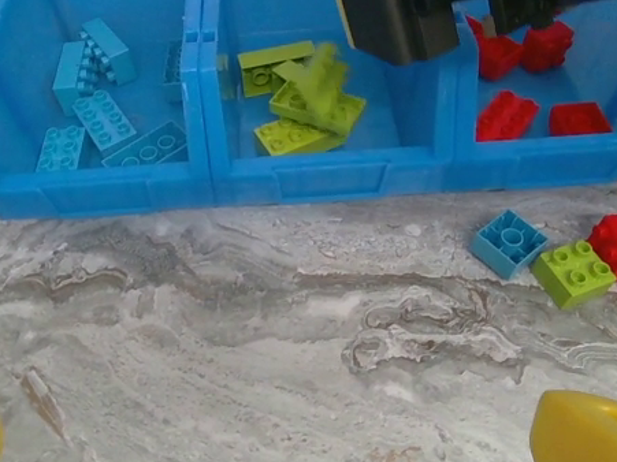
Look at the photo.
Prompt: Pushing it away from the image centre, which direction does the light blue square plastic brick at (x=509, y=245) go: right or left?
Response: right

Prompt: Would a gripper starting at the left edge of the image have more or less risk of hitting the light blue square plastic brick at (x=509, y=245) than one at the right edge?
Response: less

Prompt: Pushing the green brick at (x=572, y=274) leftward: does that bring it nearer the image centre?
Response: yes

